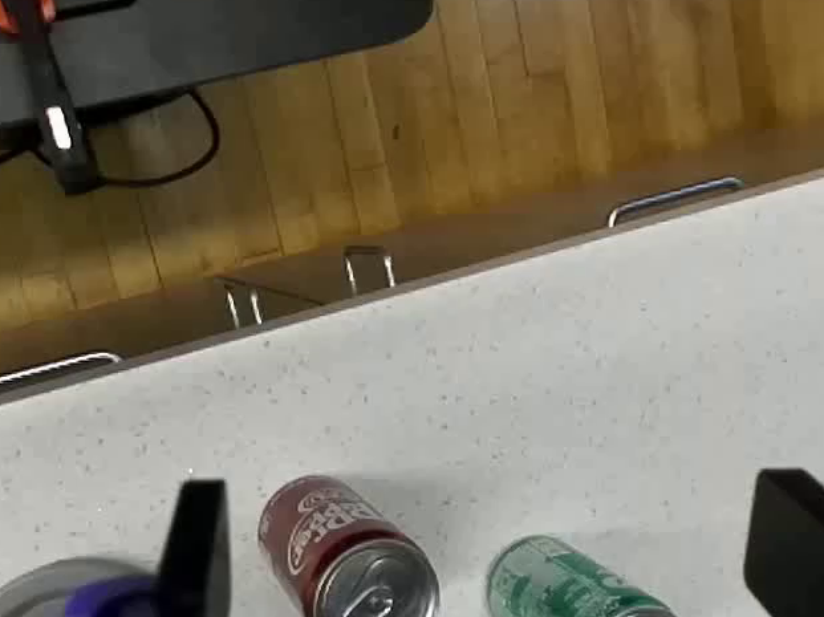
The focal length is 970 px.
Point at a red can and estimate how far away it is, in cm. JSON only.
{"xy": [354, 572], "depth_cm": 39.0}
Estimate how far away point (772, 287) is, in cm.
54.0
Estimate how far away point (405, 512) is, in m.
0.505
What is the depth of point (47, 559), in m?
0.459
